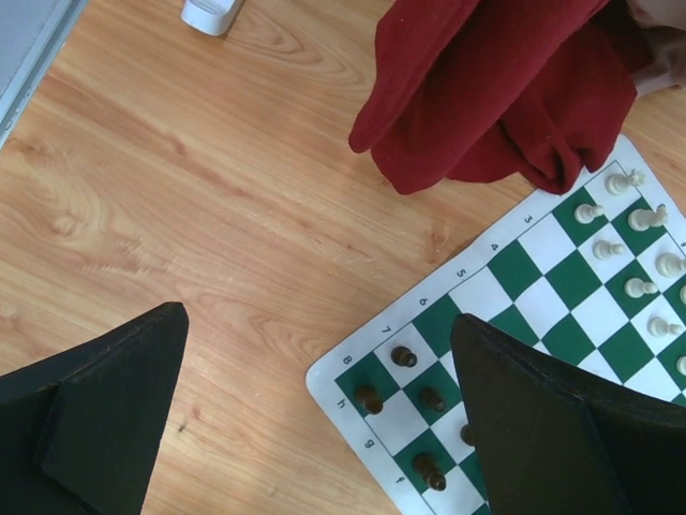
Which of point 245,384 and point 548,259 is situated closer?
point 245,384

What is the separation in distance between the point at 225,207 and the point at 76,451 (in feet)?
0.908

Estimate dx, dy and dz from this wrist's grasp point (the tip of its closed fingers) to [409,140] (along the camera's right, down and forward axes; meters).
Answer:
(0.041, -0.078, 0.082)

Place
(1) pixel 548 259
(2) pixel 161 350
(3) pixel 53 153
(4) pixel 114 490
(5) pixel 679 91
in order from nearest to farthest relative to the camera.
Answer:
(4) pixel 114 490, (2) pixel 161 350, (3) pixel 53 153, (1) pixel 548 259, (5) pixel 679 91

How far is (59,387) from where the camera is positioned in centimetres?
7.8

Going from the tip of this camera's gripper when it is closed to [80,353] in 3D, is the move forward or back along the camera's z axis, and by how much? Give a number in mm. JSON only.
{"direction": "back", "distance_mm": 51}

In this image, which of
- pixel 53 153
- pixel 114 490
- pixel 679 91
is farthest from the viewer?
pixel 679 91

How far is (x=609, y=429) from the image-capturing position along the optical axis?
7.0 cm

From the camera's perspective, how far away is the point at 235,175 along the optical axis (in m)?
0.348

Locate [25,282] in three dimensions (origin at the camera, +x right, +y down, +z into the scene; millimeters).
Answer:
(-231, 18, 321)

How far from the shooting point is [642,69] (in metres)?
0.373

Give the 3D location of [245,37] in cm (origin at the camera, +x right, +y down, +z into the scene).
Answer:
(-7.6, -17.1, 35.5)

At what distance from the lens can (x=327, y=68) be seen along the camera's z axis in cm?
36.3

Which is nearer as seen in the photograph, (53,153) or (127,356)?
(127,356)

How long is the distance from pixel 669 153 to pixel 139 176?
43.4 centimetres

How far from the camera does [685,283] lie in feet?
1.300

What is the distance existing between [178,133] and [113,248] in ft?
0.323

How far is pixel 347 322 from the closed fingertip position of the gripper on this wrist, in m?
0.209

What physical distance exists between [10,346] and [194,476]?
0.163m

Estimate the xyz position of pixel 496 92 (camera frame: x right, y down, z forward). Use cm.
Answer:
(5.9, -6.4, 18.2)

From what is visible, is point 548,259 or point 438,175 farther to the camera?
point 548,259

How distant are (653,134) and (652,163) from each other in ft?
0.082

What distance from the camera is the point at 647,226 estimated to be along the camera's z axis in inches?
15.21

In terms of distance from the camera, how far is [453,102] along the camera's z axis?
0.194 meters

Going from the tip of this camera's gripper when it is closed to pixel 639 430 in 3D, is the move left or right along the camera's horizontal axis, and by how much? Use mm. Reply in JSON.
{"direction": "right", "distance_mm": 48}

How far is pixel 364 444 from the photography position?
0.350m

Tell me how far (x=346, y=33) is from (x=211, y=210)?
17.6 cm
